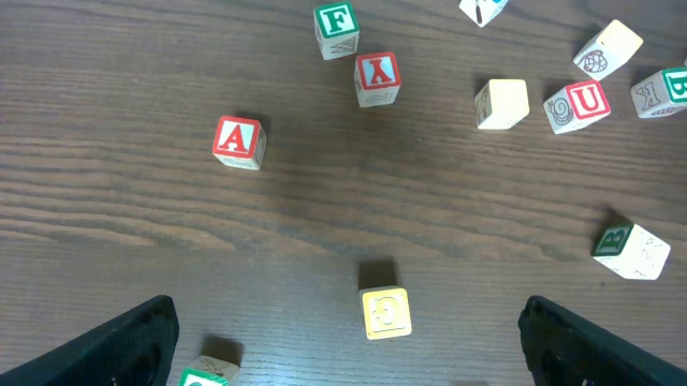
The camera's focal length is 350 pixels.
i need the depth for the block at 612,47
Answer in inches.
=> About 11.1 in.
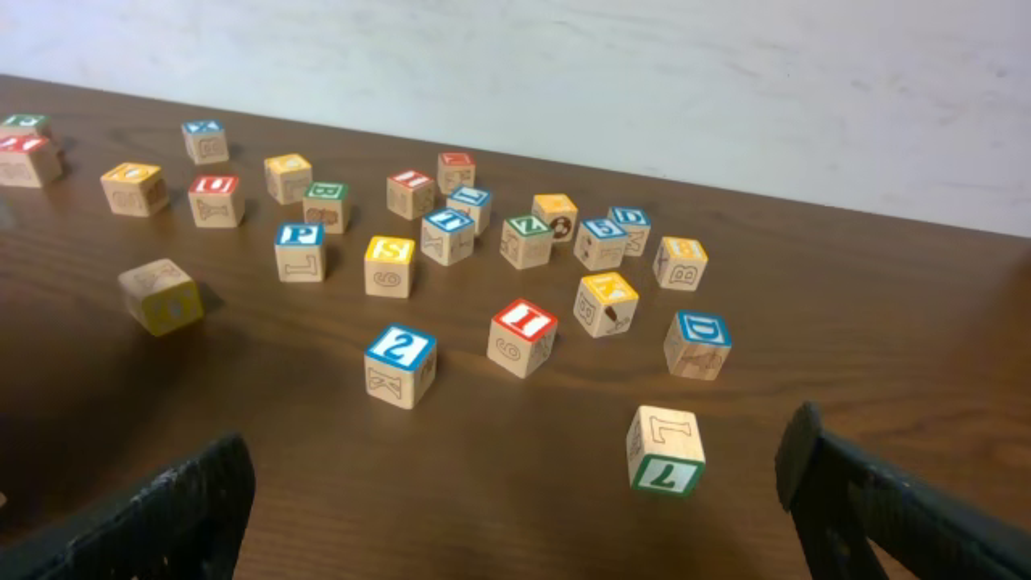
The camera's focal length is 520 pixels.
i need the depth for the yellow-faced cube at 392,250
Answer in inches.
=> About 13.9 in.
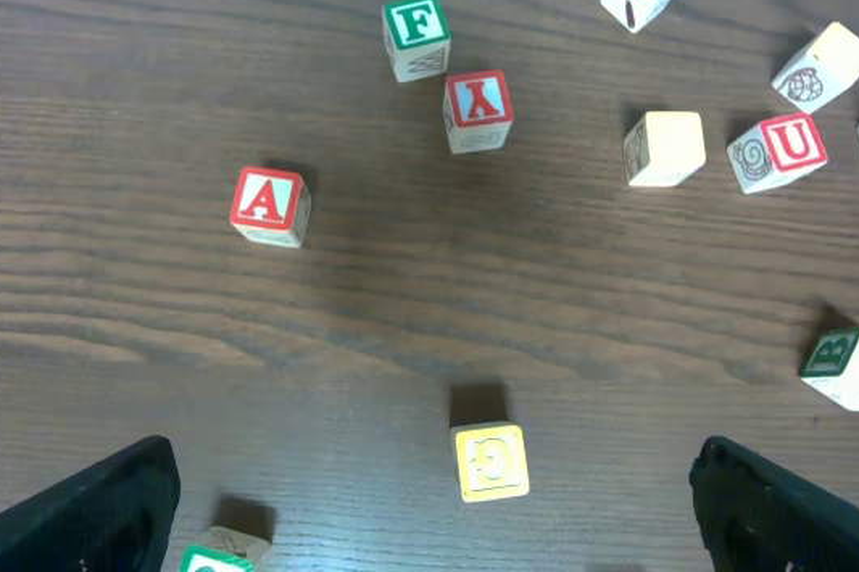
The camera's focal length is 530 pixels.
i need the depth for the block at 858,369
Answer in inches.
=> About 9.8 in.
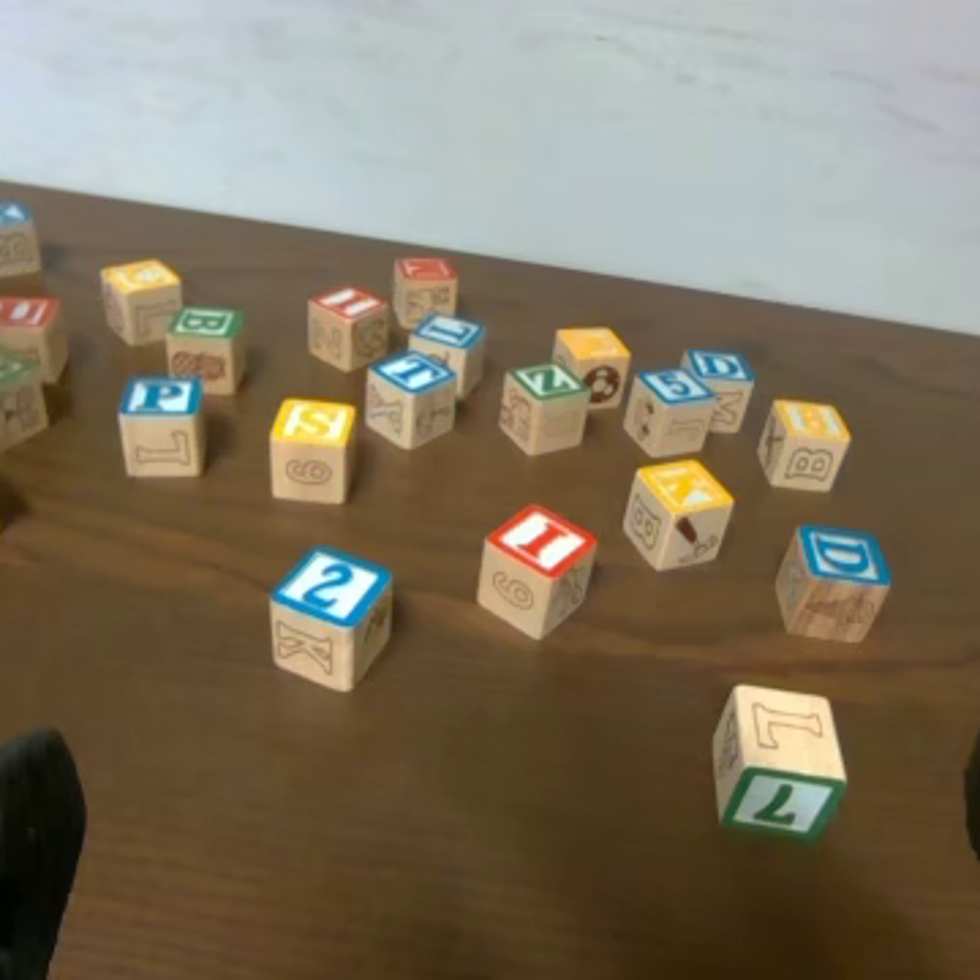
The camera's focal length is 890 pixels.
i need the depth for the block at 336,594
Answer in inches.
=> About 11.0 in.
